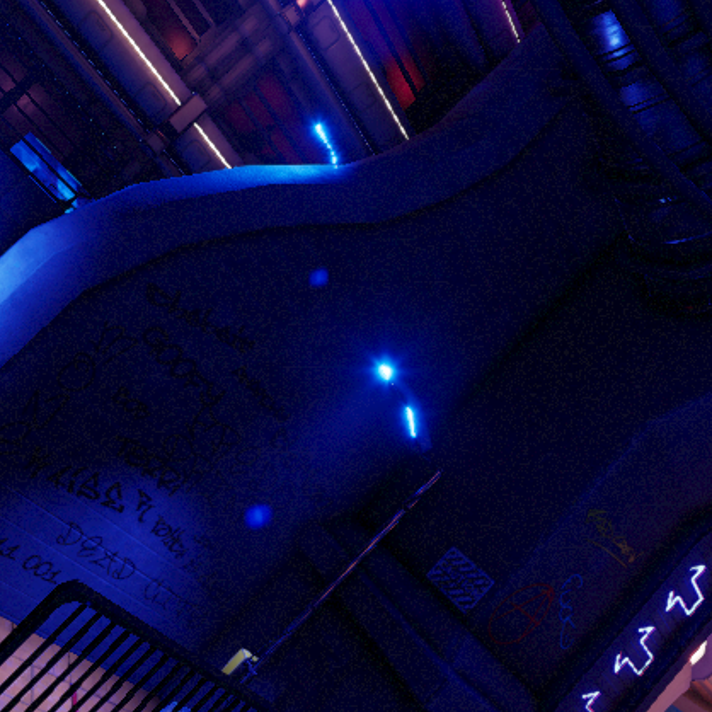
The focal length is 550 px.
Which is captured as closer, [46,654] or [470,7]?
[46,654]

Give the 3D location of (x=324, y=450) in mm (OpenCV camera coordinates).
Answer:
(-577, 1611, 9104)

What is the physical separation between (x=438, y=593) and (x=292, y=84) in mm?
13485

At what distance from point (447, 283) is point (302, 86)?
9.13 m

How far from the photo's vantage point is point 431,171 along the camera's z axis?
332 inches

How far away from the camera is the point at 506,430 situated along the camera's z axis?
9401 millimetres

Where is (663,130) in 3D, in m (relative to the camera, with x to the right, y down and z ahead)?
(3.69, -2.74, 7.32)

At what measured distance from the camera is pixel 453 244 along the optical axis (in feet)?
30.9

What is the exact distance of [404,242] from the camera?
890 cm

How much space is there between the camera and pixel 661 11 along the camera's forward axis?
6.51m

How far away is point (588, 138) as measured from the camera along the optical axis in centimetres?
1034

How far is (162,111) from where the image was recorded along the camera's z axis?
12734mm

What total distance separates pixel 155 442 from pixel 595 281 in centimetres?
838

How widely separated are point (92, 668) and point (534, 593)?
620 cm

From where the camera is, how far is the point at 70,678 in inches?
282

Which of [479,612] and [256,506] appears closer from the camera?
[479,612]

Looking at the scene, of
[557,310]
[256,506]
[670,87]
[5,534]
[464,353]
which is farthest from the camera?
[557,310]

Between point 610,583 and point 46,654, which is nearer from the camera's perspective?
point 46,654

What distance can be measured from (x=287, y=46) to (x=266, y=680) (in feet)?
48.2

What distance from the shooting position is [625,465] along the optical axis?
26.8ft

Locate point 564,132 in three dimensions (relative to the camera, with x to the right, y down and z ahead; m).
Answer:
(3.48, -3.80, 10.01)

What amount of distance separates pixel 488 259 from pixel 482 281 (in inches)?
15.1

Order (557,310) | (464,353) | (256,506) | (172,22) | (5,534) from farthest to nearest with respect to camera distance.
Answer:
(172,22) > (557,310) > (464,353) > (256,506) > (5,534)
